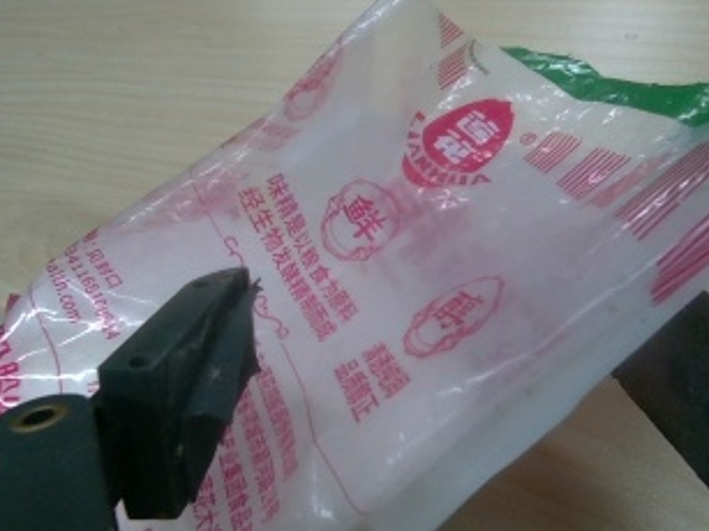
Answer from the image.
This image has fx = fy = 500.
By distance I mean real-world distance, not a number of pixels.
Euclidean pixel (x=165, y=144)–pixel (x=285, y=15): 5.4 inches.
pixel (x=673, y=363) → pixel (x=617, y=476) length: 2.2 inches.
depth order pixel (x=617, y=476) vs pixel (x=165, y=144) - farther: Pixel (x=165, y=144).
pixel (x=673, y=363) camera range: 3.1 inches.
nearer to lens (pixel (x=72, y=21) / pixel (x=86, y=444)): Pixel (x=86, y=444).
